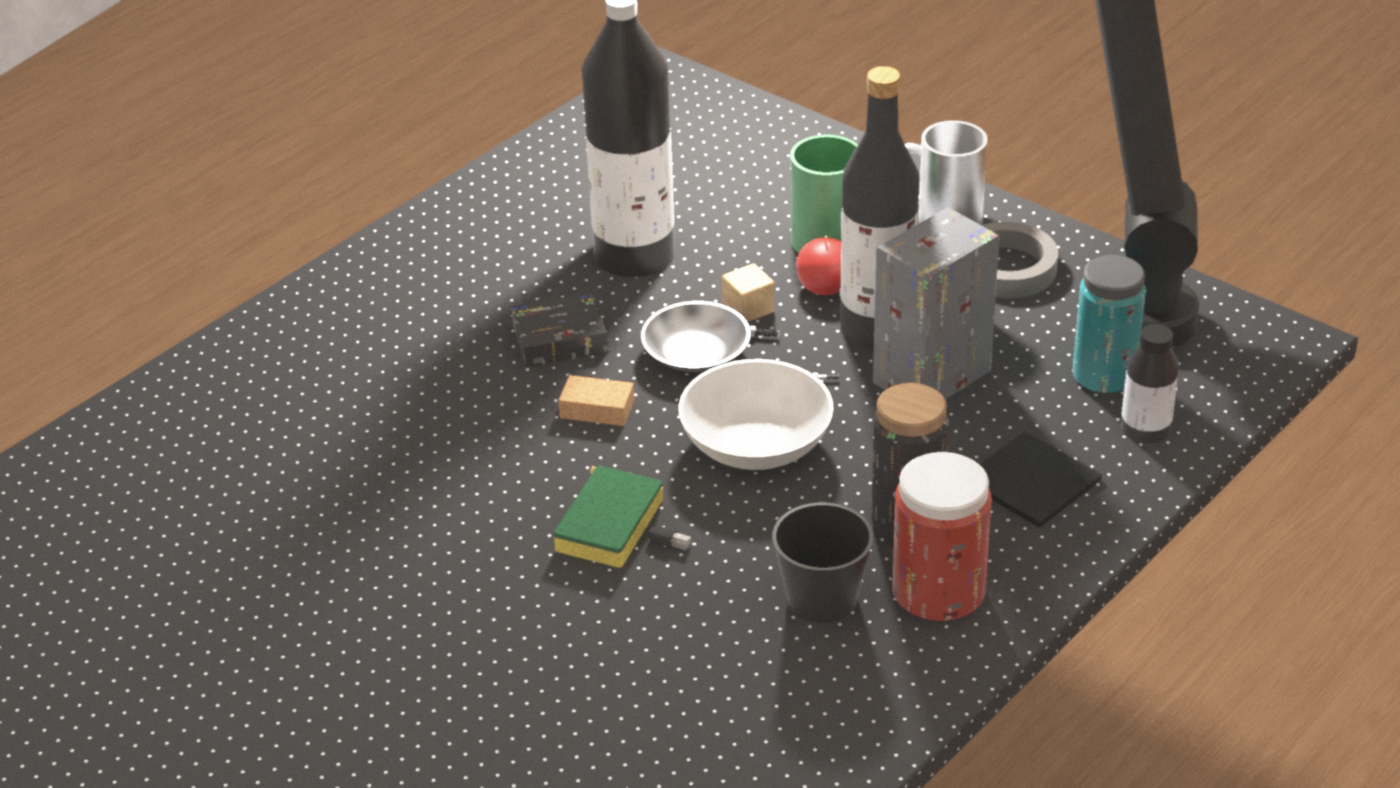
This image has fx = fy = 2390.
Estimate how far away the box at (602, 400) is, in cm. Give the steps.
True size ≈ 7.1 cm
Edges: (560, 396), (631, 404)
Size in the image = sqrt((631 - 560)^2 + (404 - 396)^2) = 71 px
Distance = focal length * true size / size in the image = 2390 * 7.1 / 71 = 239.0 cm
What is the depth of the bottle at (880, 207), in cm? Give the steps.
True size ≈ 7.4 cm
Edges: (842, 207), (918, 208)
Size in the image = sqrt((918 - 842)^2 + (208 - 207)^2) = 76 px
Distance = focal length * true size / size in the image = 2390 * 7.4 / 76 = 232.7 cm
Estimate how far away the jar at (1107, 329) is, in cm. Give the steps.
True size ≈ 13.9 cm
Edges: (1101, 392), (1116, 255)
Size in the image = sqrt((1116 - 1101)^2 + (392 - 255)^2) = 138 px
Distance = focal length * true size / size in the image = 2390 * 13.9 / 138 = 240.7 cm
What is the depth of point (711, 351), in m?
2.44
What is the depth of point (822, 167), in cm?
257.8
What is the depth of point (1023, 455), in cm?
229.5
